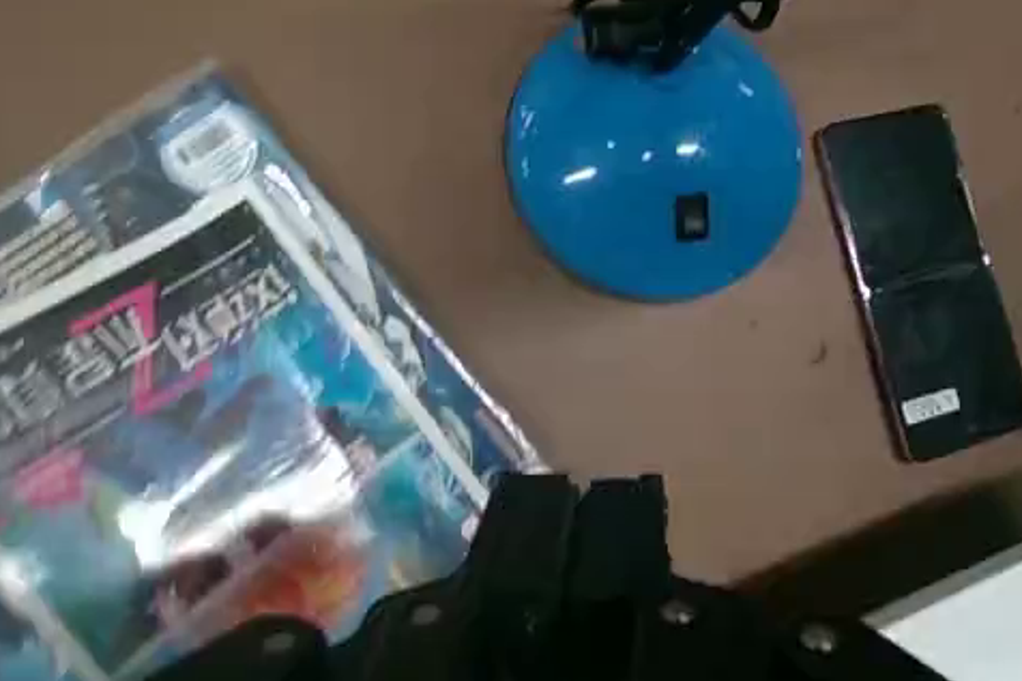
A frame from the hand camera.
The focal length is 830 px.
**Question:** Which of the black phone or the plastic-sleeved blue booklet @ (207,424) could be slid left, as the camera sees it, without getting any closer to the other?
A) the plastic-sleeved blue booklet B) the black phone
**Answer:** A) the plastic-sleeved blue booklet

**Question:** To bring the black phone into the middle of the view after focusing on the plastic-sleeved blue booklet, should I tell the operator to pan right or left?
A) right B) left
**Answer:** A) right

